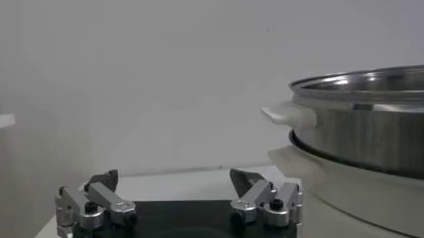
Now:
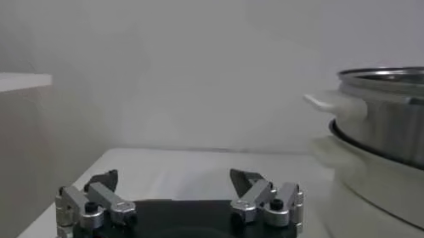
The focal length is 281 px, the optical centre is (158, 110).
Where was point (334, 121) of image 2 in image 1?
[293, 132]
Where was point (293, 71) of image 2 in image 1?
[254, 85]
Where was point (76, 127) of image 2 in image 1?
[47, 163]
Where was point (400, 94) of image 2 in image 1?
[343, 101]
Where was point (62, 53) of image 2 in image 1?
[26, 90]
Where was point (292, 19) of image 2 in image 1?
[246, 37]
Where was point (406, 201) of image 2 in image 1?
[363, 201]
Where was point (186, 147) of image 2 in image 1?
[161, 170]
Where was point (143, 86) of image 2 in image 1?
[111, 114]
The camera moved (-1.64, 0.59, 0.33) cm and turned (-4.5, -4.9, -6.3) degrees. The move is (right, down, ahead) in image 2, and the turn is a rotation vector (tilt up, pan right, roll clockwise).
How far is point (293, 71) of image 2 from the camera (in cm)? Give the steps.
Same point in image 1: (254, 85)
Lens distortion: small
Corrected for the turn = (254, 85) rotated by (4.5, 4.9, 6.3) degrees = (286, 74)
Parallax in x = 286 - 293 = -7 px, too small to triangulate
Depth by eye ~ 64.5 cm
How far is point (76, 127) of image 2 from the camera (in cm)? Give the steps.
Same point in image 1: (47, 163)
Lens distortion: small
Corrected for the turn = (47, 163) rotated by (4.5, 4.9, 6.3) degrees = (71, 129)
Parallax in x = 71 - 76 = -5 px, too small to triangulate
Depth by eye ~ 79.0 cm
